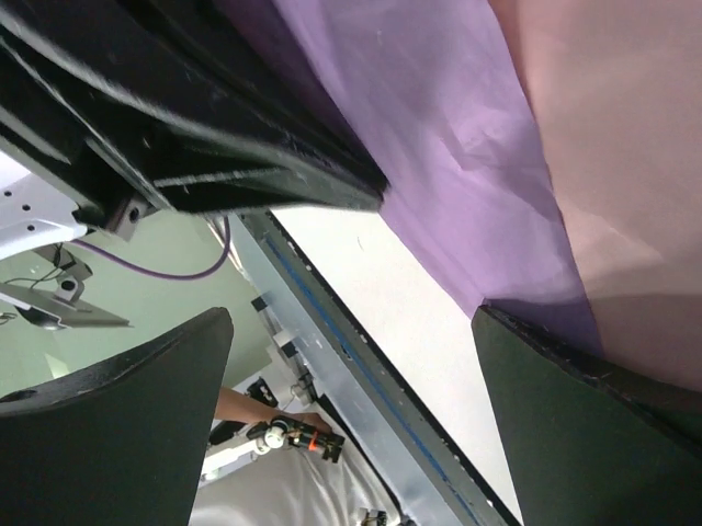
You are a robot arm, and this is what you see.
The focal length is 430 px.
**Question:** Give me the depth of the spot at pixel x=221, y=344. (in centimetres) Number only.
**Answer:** 13.7

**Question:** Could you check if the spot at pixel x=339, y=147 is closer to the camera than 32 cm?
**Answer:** Yes.

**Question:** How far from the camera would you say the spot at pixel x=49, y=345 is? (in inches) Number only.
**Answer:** 66.8

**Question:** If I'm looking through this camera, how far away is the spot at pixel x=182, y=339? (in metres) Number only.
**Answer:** 0.109

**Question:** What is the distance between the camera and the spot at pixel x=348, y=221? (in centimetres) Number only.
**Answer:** 22.1

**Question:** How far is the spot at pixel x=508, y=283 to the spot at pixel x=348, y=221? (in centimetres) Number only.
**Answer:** 10.8

